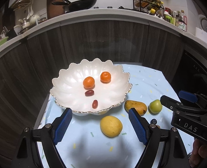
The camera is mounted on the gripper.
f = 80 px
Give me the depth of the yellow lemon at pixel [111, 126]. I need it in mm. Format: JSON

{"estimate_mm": 177}

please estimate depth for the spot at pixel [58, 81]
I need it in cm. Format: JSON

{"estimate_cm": 29.1}

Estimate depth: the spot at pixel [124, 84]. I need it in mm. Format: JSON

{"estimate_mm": 295}

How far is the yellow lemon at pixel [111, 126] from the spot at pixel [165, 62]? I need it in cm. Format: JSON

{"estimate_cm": 72.8}

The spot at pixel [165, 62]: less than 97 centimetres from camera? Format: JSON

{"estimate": true}

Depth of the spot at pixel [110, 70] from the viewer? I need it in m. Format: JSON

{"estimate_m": 0.368}

